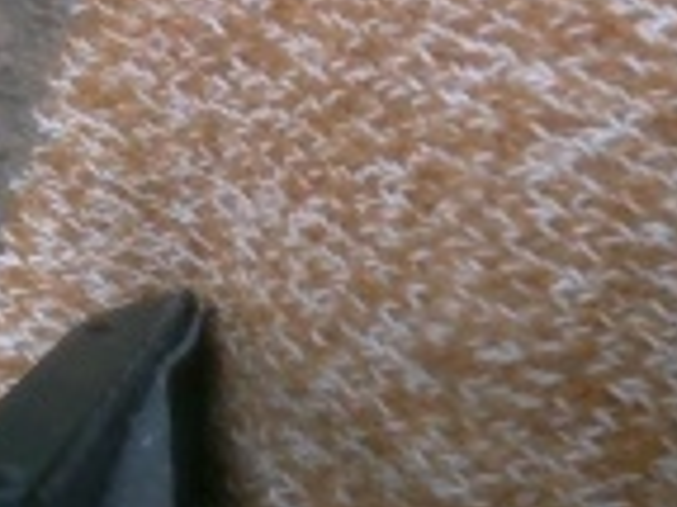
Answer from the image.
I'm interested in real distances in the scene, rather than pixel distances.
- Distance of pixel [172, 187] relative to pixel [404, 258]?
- 2.6cm
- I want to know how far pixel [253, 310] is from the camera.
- 10.3cm
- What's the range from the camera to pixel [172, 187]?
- 11.4cm
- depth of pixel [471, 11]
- 11.6cm
